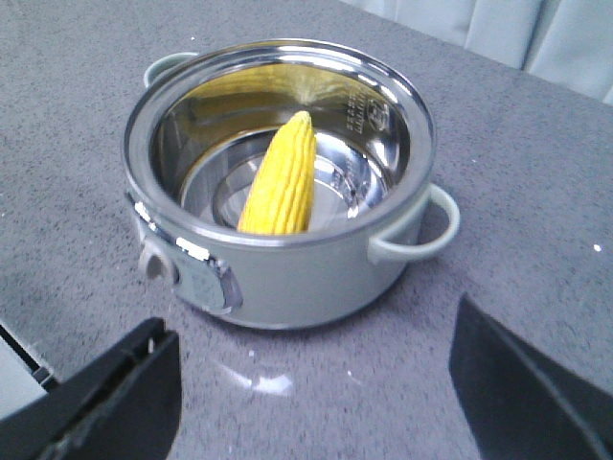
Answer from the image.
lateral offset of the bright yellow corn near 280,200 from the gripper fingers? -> Left by 2.3 centimeters.
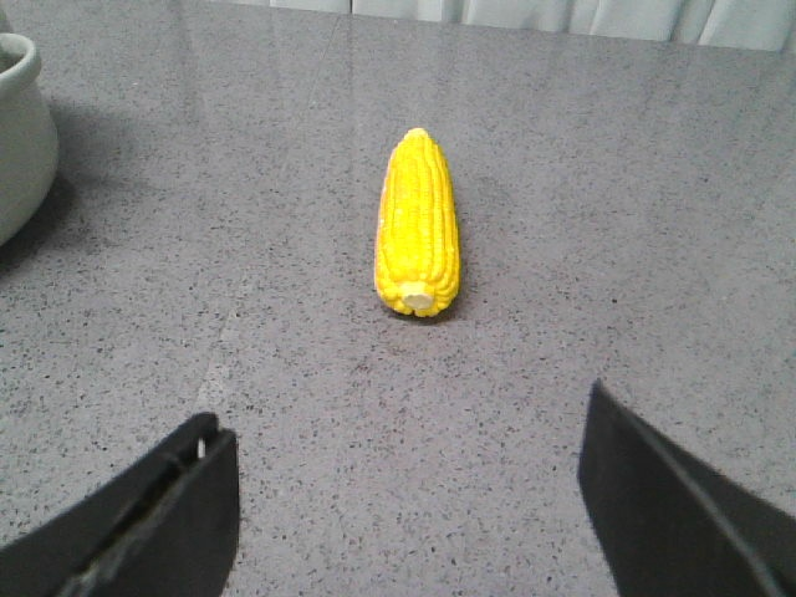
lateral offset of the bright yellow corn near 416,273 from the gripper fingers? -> Right by 0.7 centimeters.
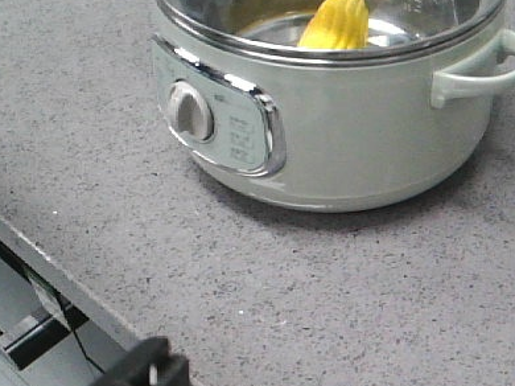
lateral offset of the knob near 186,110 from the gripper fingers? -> Left by 10.2 centimeters.
